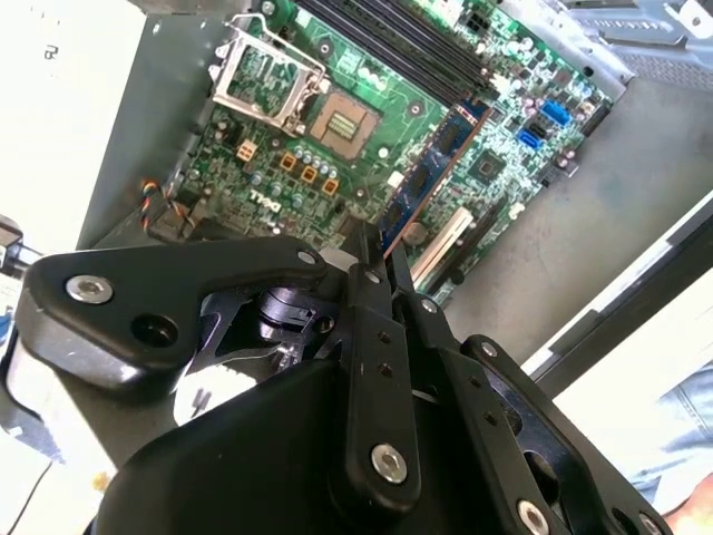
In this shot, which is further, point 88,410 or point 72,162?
point 72,162

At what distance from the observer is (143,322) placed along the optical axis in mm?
71

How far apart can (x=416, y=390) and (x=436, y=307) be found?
0.038 m

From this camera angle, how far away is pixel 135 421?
6.6cm

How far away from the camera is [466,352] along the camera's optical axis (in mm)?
115

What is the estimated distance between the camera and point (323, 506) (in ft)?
0.198

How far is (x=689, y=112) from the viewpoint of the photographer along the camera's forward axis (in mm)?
254

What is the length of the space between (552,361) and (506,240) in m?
0.146

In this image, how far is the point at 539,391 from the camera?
108 mm

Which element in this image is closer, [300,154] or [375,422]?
[375,422]

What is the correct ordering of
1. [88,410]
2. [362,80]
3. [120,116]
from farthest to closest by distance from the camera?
[362,80] → [120,116] → [88,410]

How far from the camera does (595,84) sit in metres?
0.311

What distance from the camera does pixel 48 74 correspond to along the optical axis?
0.177 m

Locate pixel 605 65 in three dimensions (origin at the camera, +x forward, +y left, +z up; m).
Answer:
(0.308, -0.177, 0.142)

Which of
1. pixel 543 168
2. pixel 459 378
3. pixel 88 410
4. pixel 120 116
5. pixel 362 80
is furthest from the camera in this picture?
pixel 543 168

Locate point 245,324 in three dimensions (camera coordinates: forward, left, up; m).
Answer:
(0.106, 0.026, -0.014)

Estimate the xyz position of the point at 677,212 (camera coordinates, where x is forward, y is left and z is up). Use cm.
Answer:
(22.9, -16.9, 2.9)

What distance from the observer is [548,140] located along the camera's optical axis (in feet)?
1.074

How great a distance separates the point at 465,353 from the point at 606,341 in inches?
5.90

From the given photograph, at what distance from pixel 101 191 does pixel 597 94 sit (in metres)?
0.324

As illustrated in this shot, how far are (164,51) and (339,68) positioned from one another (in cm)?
13.5

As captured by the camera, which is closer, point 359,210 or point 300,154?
point 300,154
